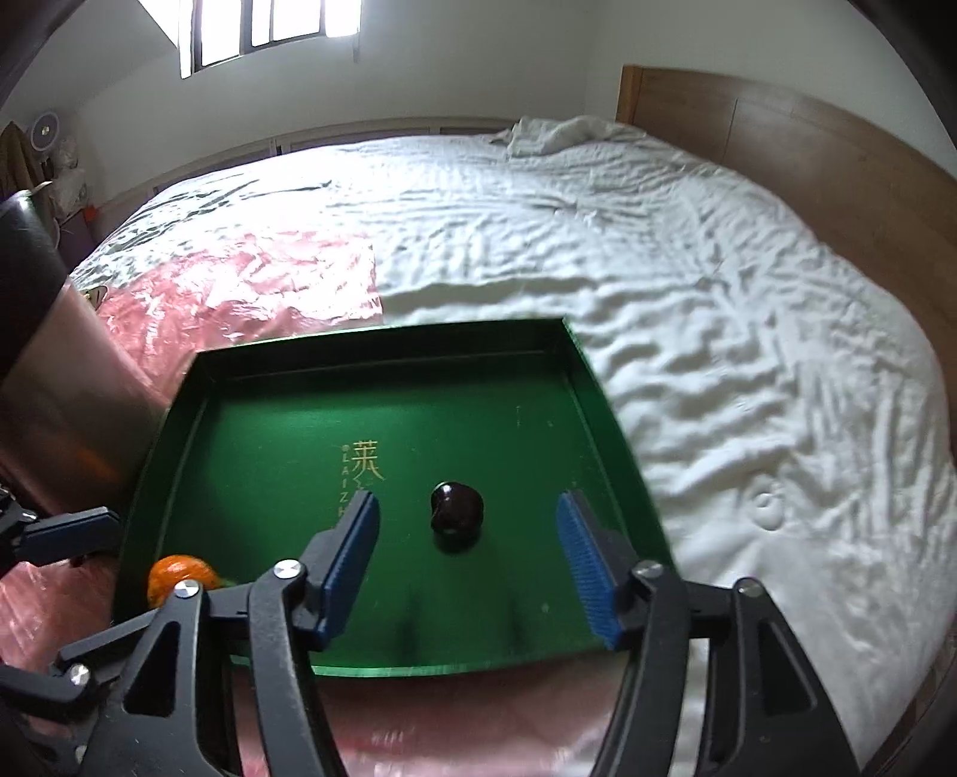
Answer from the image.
Check whether the width of the dark round fruit is under 4 cm.
=> Yes
Which sits in front relative to the camera, the dark round fruit or the green tray?
=> dark round fruit
